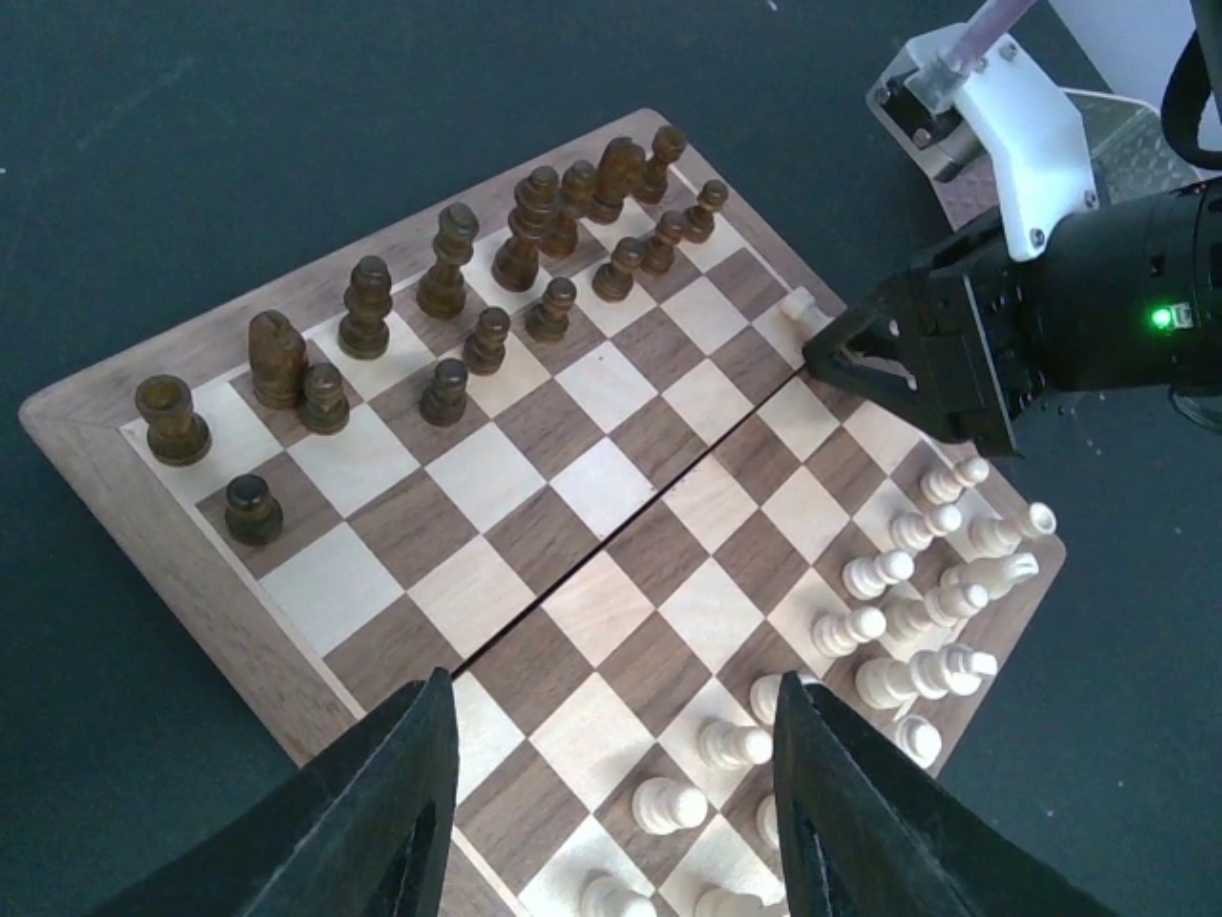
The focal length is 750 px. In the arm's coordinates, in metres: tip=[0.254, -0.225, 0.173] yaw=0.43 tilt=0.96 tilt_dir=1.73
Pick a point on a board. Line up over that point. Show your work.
Board: at (426, 535)
Spot straight below the gripper: (445, 781)
Gap right in the image ~ -0.014 m
Gap up in the image ~ 0.072 m
Image right, in the arm's axes = (cos(yaw), sin(yaw)) = (cos(0.43), sin(0.43)) = (0.909, 0.417)
Image up, in the arm's axes = (-sin(yaw), cos(yaw)) = (-0.417, 0.909)
Move = gap right * image right + gap up * image up = -0.014 * (0.909, 0.417) + 0.072 * (-0.417, 0.909) = (-0.043, 0.060) m
New position = tip + move = (0.254, -0.225) + (-0.043, 0.060) = (0.211, -0.165) m
Distance to move = sqrt((-0.043)**2 + 0.060**2) = 0.074 m
Lined up before moving (within 0.02 m)? 0.074 >= 0.02, so no
